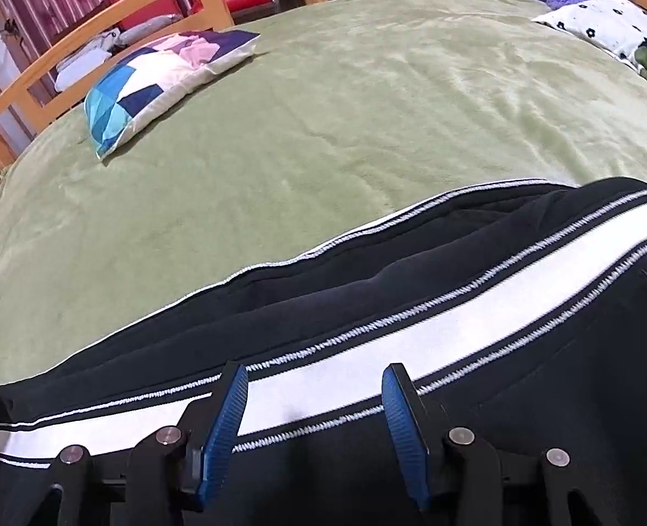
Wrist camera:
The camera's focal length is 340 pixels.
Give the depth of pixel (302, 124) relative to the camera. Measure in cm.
37.1 cm
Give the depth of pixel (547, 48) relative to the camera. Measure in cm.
43.8 cm
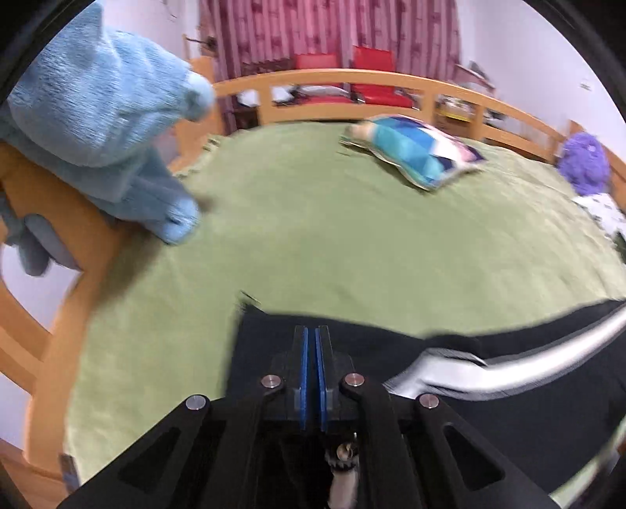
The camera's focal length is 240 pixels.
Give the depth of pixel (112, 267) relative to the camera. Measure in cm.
36.4 cm
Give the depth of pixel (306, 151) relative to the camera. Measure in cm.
65.8 cm
